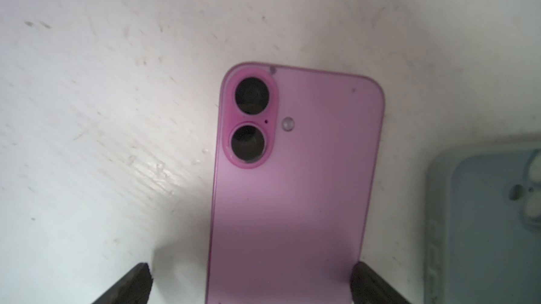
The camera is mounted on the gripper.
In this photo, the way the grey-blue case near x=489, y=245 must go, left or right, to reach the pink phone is left.
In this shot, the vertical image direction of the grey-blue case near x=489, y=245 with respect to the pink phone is down.
